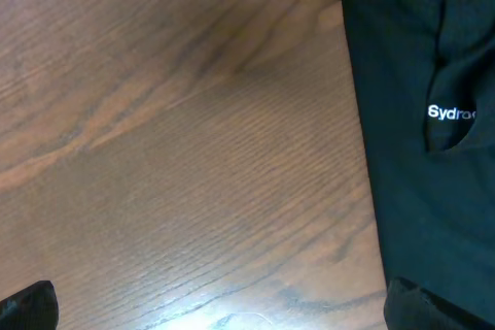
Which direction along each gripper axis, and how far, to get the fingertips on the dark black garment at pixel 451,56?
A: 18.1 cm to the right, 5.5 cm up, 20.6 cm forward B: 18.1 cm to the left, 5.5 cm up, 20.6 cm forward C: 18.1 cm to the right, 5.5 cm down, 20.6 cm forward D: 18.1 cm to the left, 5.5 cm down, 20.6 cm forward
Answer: A
